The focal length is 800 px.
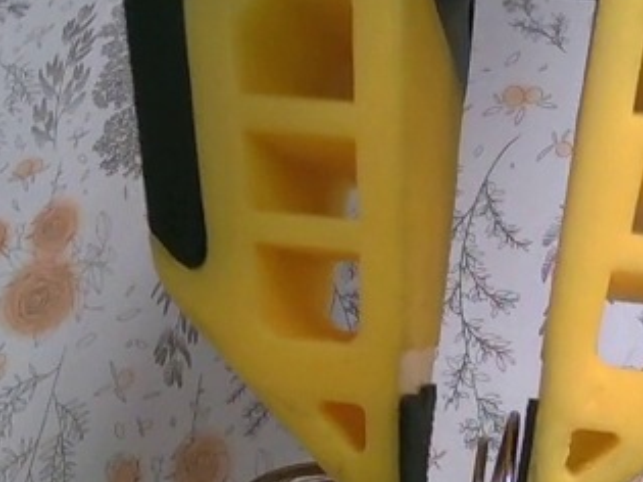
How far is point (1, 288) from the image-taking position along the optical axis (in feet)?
1.50

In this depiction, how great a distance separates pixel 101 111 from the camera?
498 mm

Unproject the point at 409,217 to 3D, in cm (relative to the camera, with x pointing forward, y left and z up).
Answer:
(7.9, -0.9, 0.2)

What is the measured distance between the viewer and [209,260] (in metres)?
0.08

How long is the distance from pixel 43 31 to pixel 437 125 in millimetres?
506

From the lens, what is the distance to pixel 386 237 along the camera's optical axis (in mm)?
77

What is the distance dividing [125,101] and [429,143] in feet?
1.40

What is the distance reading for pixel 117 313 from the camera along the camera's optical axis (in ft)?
1.38

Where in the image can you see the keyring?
[499,462]

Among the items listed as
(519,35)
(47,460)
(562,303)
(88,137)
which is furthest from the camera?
(88,137)

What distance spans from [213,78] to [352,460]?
0.04 meters

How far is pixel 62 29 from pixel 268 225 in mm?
509

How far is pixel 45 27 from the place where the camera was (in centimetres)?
55.5

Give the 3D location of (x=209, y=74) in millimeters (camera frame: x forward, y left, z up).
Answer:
(78, 10, 15)

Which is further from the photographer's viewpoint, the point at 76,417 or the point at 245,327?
the point at 76,417

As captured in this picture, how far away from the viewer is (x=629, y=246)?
0.07 meters

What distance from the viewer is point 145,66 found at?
0.262 ft

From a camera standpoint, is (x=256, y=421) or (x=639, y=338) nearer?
(x=639, y=338)
